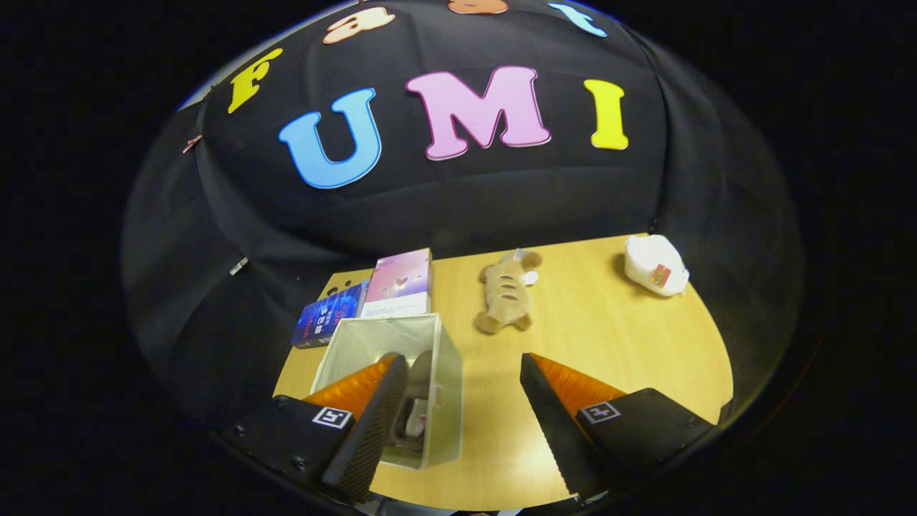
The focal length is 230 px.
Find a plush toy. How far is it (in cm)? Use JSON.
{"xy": [507, 292], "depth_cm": 48.8}
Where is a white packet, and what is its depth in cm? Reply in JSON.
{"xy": [653, 265], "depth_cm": 39.9}
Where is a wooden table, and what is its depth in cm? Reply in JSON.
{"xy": [609, 344], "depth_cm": 39.1}
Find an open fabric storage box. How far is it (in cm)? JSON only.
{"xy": [448, 373], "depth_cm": 32.1}
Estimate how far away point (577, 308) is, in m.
0.488
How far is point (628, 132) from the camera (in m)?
0.513
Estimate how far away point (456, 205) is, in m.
0.668
